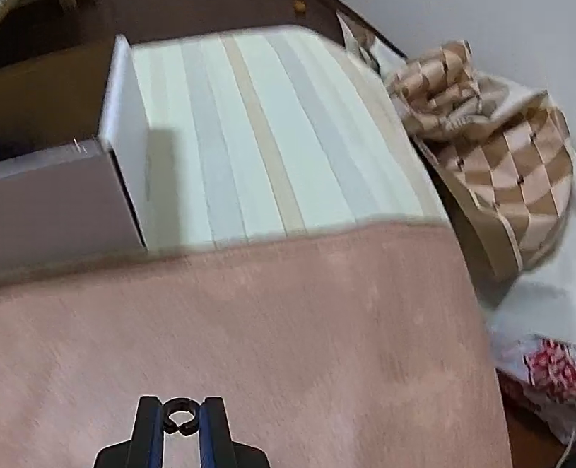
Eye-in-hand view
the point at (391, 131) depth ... 297 mm
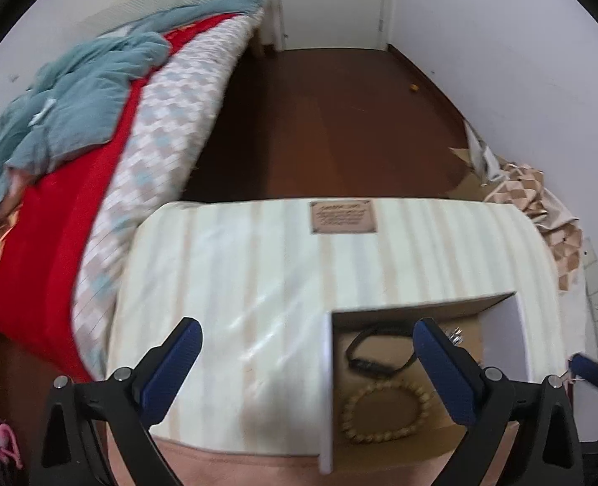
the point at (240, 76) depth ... 1437 mm
